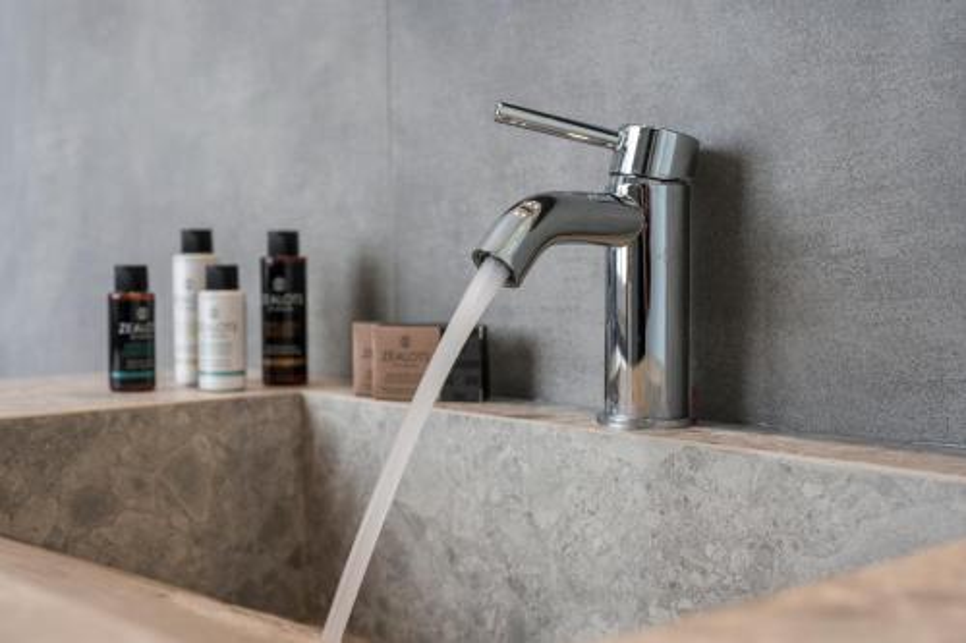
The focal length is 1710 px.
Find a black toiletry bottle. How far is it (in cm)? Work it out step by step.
Location: (283, 311)
Opposite edges: (283, 230), (284, 383)
Span in pixels = sqrt((284 - 283)^2 + (383 - 230)^2) = 153 px
Physical span ≈ 11.4 cm
Distance = focal length * physical span / span in pixels = 1710 * 11.4 / 153 = 127.4 cm
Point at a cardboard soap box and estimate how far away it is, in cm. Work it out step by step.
Location: (400, 358)
Opposite edges: (381, 398), (418, 325)
Span in pixels = sqrt((418 - 381)^2 + (398 - 325)^2) = 82 px
Physical span ≈ 5.6 cm
Distance = focal length * physical span / span in pixels = 1710 * 5.6 / 82 = 116.8 cm
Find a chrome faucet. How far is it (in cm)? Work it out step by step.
Location: (632, 257)
Opposite edges: (578, 122), (663, 423)
Span in pixels = sqrt((663 - 578)^2 + (423 - 122)^2) = 313 px
Physical span ≈ 19.1 cm
Distance = focal length * physical span / span in pixels = 1710 * 19.1 / 313 = 104.3 cm
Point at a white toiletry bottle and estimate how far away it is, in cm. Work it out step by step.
Location: (188, 300)
Opposite edges: (182, 385), (194, 230)
Span in pixels = sqrt((194 - 182)^2 + (385 - 230)^2) = 155 px
Physical span ≈ 11.9 cm
Distance = focal length * physical span / span in pixels = 1710 * 11.9 / 155 = 131.3 cm
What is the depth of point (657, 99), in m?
1.101
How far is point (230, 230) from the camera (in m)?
1.467
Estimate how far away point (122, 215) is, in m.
1.657
